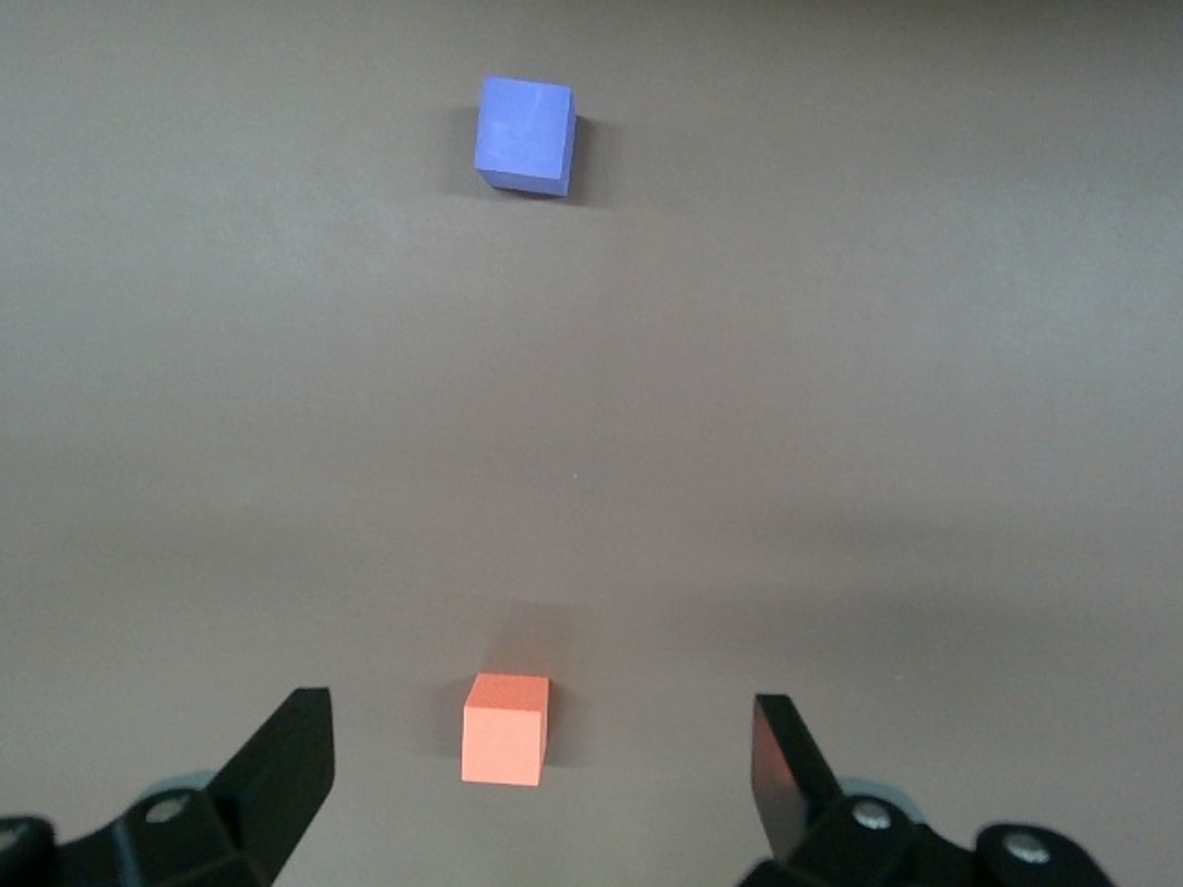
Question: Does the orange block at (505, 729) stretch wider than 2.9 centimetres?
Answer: Yep

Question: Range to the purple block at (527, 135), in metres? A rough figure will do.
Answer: 0.48 metres

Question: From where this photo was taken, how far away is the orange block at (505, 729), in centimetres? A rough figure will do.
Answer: 55 centimetres

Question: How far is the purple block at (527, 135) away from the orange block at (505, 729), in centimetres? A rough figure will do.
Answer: 43 centimetres

